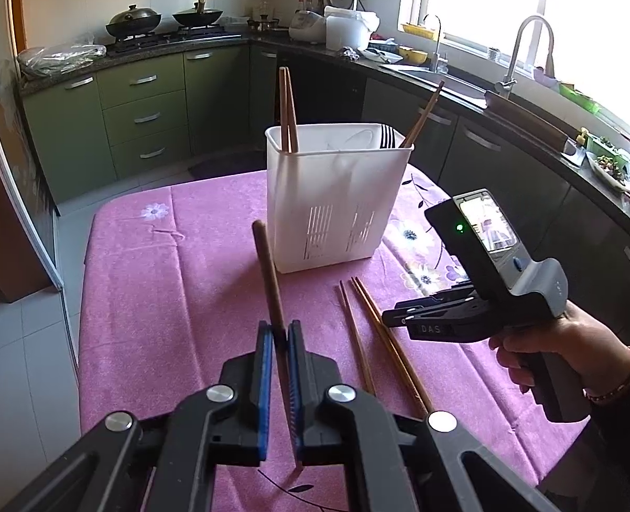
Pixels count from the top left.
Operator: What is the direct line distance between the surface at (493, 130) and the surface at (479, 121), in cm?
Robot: 5.1cm
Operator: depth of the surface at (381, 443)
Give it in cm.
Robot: 6.5cm
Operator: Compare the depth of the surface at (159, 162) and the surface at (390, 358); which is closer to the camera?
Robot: the surface at (390, 358)
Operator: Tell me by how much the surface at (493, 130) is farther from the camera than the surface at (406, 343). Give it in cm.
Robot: 46.4cm
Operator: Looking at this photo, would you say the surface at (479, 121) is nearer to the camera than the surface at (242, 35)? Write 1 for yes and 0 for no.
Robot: 1
